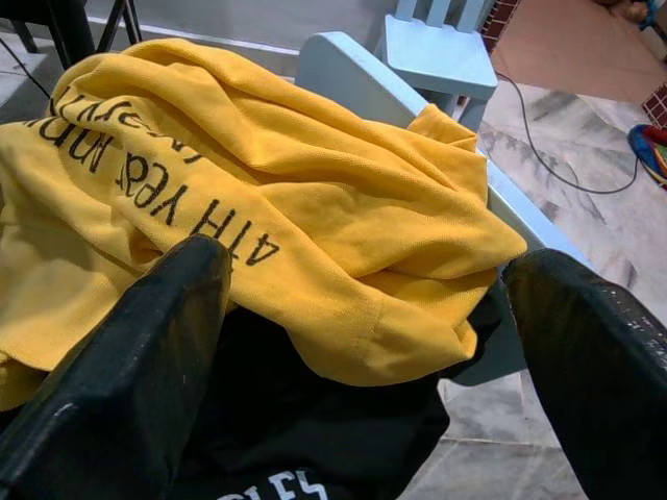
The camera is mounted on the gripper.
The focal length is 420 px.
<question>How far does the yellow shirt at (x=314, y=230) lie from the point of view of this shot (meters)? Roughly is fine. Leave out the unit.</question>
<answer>0.24</answer>
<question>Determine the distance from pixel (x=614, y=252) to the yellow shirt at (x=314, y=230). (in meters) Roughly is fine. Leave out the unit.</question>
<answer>1.24</answer>
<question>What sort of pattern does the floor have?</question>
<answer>Grey and white marble-like veining</answer>
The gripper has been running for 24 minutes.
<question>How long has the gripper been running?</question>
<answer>24 minutes</answer>
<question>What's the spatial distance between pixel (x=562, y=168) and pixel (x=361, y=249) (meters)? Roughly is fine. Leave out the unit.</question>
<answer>1.33</answer>
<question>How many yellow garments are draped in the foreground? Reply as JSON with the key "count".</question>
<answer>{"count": 1}</answer>
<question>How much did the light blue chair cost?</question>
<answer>Can't tell from the photo</answer>
